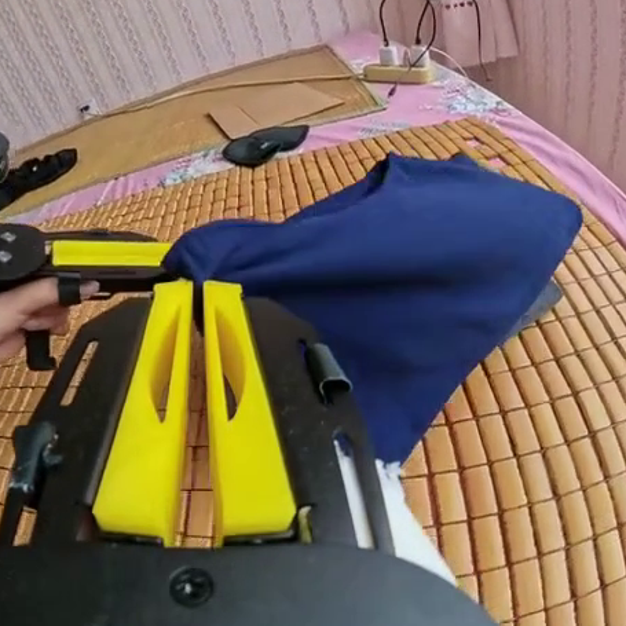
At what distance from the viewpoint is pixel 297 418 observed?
78 mm

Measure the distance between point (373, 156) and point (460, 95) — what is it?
1.050 feet

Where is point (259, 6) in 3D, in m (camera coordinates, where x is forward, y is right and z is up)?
(1.148, -0.121, 1.116)

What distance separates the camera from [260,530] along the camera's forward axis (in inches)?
2.36

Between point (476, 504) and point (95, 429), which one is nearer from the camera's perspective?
point (95, 429)

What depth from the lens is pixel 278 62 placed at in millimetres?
1183

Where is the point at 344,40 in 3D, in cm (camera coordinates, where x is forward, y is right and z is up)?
(121.7, 17.5, 96.7)

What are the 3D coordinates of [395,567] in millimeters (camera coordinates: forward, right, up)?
(53, 15, -38)

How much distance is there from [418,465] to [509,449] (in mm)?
72

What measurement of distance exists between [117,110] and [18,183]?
587 millimetres

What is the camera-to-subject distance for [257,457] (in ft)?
0.229

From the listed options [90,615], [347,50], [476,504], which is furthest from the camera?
[347,50]

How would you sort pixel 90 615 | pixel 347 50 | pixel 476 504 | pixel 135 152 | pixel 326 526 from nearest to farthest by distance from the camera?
pixel 90 615 → pixel 326 526 → pixel 476 504 → pixel 135 152 → pixel 347 50

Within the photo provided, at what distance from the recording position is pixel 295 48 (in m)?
1.288

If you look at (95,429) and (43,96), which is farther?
(43,96)

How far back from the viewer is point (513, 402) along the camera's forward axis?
0.977 ft

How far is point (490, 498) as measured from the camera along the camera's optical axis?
9.97 inches

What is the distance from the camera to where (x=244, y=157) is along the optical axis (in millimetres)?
664

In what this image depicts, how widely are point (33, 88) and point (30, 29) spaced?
0.898ft

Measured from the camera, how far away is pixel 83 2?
38.96 inches

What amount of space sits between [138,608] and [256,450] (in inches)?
1.41

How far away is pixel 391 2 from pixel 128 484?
1676 millimetres

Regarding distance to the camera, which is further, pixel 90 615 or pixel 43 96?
pixel 43 96
